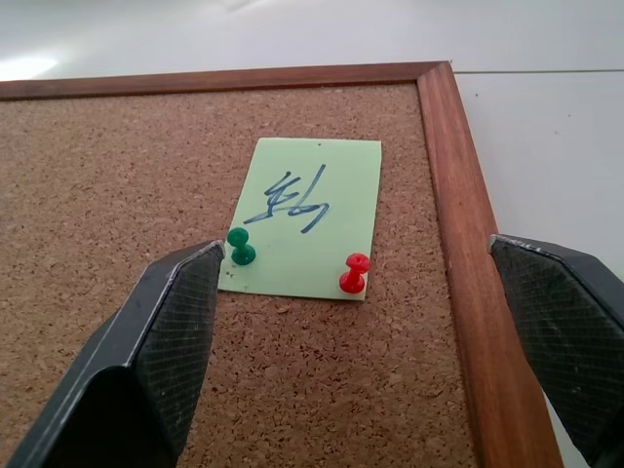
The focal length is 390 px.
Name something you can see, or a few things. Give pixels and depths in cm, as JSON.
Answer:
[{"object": "cork board", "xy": [116, 175], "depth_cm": 16.3}, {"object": "green note", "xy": [303, 219], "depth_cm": 13.8}]

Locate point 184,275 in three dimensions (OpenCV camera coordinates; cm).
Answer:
(-2.4, 0.8, 7.6)

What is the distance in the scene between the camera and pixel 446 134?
15.8 centimetres

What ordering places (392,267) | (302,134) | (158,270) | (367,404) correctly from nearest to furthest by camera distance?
(158,270) < (367,404) < (392,267) < (302,134)

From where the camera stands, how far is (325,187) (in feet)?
0.483

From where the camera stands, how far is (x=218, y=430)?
0.097 meters

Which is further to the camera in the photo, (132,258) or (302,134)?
(302,134)

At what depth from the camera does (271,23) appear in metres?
0.278

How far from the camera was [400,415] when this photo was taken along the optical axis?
9.5cm

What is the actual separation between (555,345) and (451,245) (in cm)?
5.2

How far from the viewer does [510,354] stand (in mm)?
100

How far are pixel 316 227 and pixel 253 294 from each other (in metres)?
0.033

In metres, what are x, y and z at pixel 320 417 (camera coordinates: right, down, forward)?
(0.003, 0.047, 0.097)

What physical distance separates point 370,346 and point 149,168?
12.0 centimetres

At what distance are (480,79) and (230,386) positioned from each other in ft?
0.651

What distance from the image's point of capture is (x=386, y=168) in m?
0.152

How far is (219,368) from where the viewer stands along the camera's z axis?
10.7 cm
